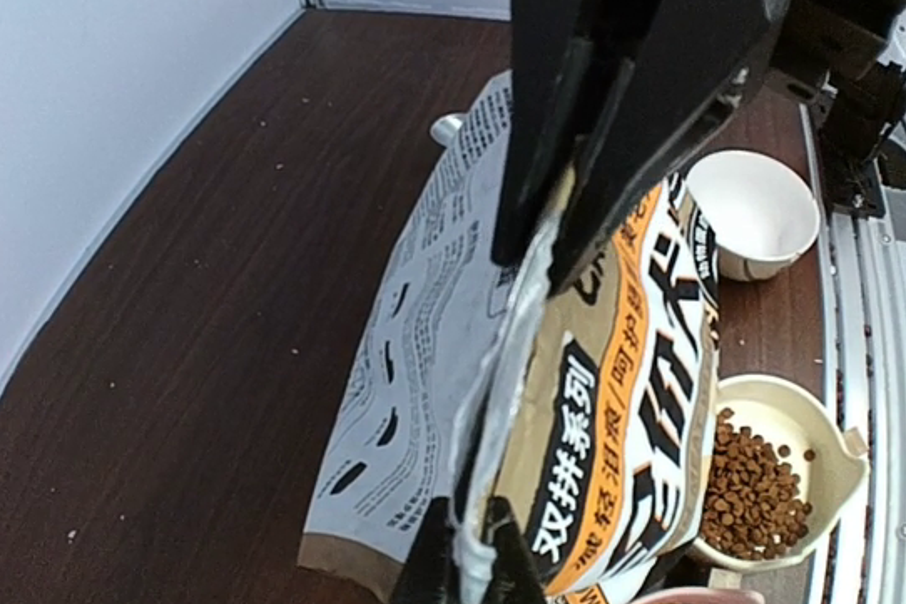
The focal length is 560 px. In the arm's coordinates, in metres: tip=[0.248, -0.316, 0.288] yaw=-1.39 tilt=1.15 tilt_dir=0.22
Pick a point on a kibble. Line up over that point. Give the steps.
Kibble: pixel (754, 507)
Where the gripper would land: (468, 523)
Error right in the picture ≈ 0.153 m
Error up in the picture ≈ 0.041 m
Picture right, in the arm's axes = (cos(yaw), sin(yaw)) = (cos(-1.39), sin(-1.39)) = (0.180, -0.984)
Picture up, in the arm's axes = (-sin(yaw), cos(yaw)) = (0.984, 0.180)
Move = error right × picture right + error up × picture up = 0.153 × (0.180, -0.984) + 0.041 × (0.984, 0.180) = (0.068, -0.143) m
Target = tip + move = (0.248, -0.316) + (0.068, -0.143) = (0.316, -0.459) m
Length of the move = √(0.068² + (-0.143)²) = 0.158 m
Lined up to begin with (within 0.02 m)? 0.158 ≥ 0.02, so no
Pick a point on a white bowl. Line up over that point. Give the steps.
White bowl: pixel (758, 204)
Where the gripper would land: (468, 523)
Error right in the picture ≈ 0.230 m
Error up in the picture ≈ 0.292 m
Picture right, in the arm's axes = (cos(yaw), sin(yaw)) = (cos(-1.39), sin(-1.39)) = (0.180, -0.984)
Picture up, in the arm's axes = (-sin(yaw), cos(yaw)) = (0.984, 0.180)
Move = error right × picture right + error up × picture up = 0.230 × (0.180, -0.984) + 0.292 × (0.984, 0.180) = (0.329, -0.174) m
Target = tip + move = (0.248, -0.316) + (0.329, -0.174) = (0.577, -0.490) m
Length of the move = √(0.329² + (-0.174)²) = 0.372 m
Lined up to begin with (within 0.02 m)? 0.372 ≥ 0.02, so no
